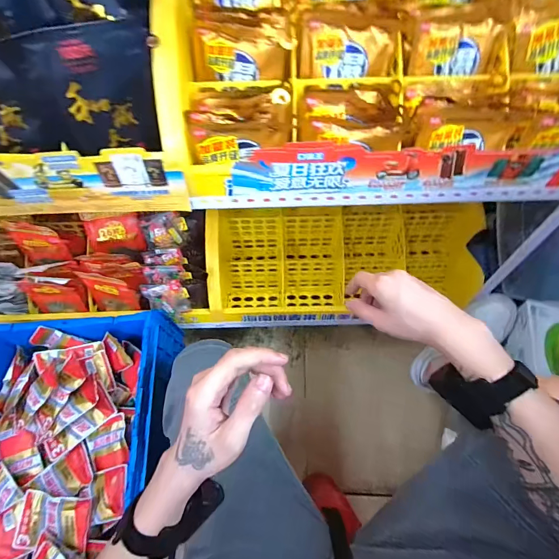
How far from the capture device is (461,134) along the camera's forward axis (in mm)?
508

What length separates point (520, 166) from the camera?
53.1 centimetres

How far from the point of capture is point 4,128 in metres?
0.49

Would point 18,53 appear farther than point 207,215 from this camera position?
No

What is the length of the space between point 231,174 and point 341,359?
0.79 meters

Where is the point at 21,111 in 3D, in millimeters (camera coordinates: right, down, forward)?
(-347, -227, 465)

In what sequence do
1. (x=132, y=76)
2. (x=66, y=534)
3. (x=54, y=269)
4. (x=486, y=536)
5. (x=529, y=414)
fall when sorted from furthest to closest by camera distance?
(x=54, y=269), (x=66, y=534), (x=132, y=76), (x=486, y=536), (x=529, y=414)

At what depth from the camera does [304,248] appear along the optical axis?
105.0 centimetres

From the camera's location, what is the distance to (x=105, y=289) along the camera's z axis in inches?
32.50

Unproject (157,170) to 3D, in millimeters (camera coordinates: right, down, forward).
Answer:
(-176, -156, 503)

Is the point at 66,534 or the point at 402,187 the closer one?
the point at 402,187

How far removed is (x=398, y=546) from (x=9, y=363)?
86.4 cm

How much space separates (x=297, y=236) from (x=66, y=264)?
590 millimetres

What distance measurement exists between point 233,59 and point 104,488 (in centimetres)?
80.6

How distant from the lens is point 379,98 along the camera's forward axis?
522 mm

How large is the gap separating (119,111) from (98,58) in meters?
0.07

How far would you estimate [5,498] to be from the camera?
69.5 cm

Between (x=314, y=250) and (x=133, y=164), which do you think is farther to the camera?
(x=314, y=250)

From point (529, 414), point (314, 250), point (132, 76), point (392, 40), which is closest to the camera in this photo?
point (529, 414)

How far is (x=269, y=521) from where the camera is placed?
0.49 metres

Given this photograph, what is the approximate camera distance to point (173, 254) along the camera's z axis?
2.721 feet

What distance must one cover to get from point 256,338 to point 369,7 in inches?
35.37

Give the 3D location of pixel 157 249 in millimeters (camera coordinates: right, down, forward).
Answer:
(-291, -72, 833)
